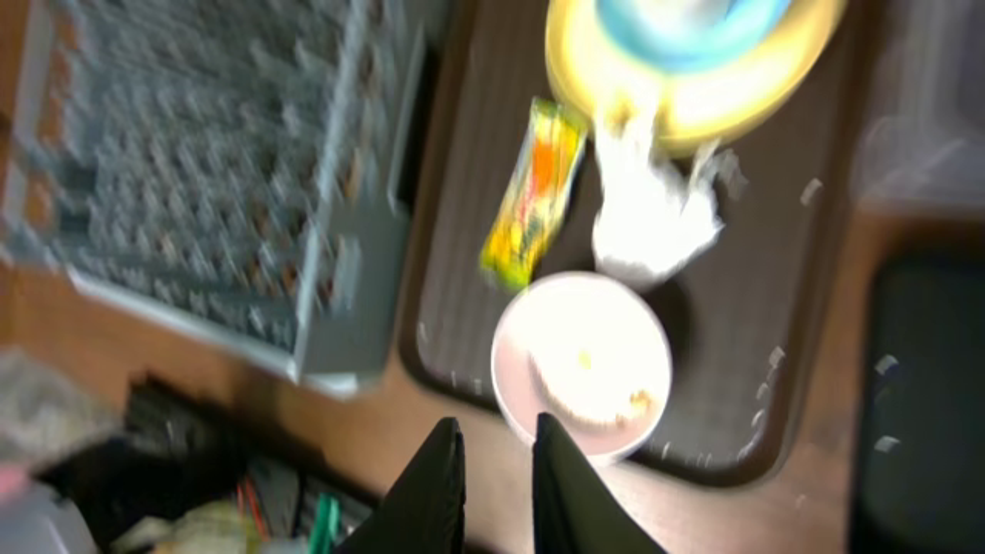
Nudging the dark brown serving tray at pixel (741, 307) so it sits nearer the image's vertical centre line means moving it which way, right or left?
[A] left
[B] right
[A] left
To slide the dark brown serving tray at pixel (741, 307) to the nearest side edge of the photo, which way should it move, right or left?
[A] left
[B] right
[B] right
